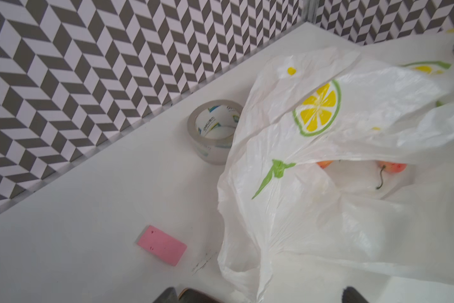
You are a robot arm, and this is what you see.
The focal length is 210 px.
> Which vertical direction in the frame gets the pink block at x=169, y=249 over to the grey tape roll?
Up
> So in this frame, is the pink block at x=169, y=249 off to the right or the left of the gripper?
Left
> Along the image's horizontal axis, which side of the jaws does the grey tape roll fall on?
Left
